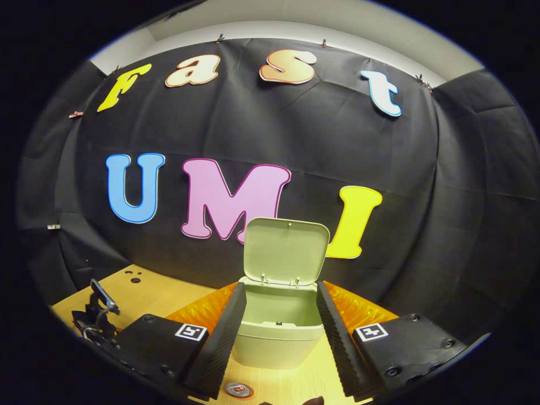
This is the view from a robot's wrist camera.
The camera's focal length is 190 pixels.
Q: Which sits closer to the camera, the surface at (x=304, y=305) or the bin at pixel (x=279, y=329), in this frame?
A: bin at pixel (x=279, y=329)
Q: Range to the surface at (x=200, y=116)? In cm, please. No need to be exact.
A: 51
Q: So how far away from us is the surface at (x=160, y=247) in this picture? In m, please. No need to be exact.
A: 0.63
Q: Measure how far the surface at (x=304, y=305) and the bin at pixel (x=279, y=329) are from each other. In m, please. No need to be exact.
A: 0.21
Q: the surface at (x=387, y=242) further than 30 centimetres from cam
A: yes
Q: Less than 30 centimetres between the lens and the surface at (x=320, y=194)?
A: no
